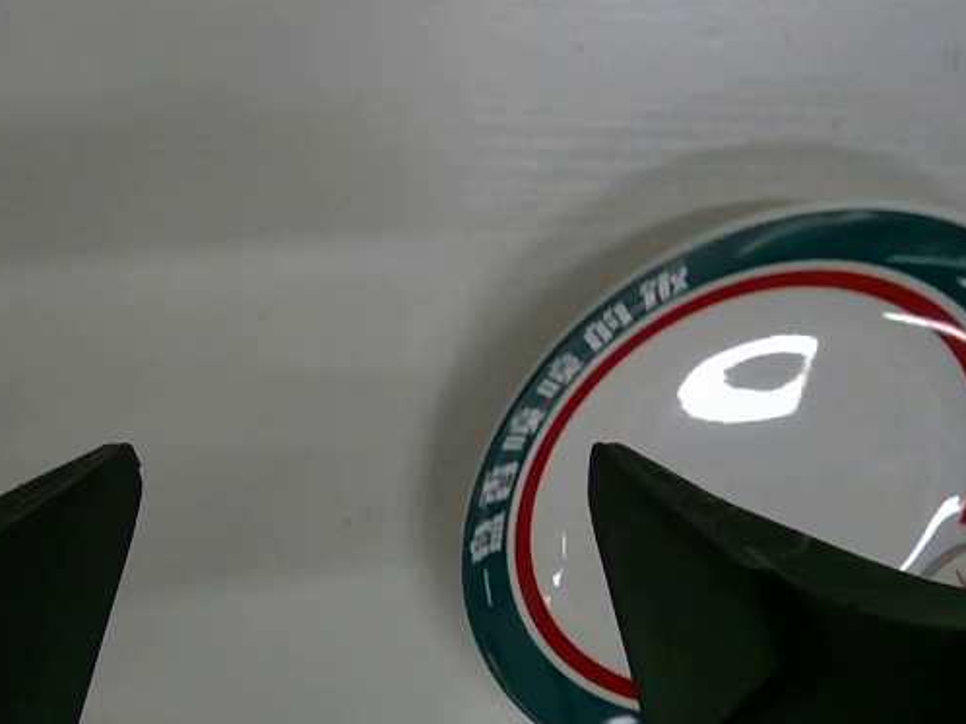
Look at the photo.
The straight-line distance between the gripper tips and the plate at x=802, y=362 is 15.2 cm.
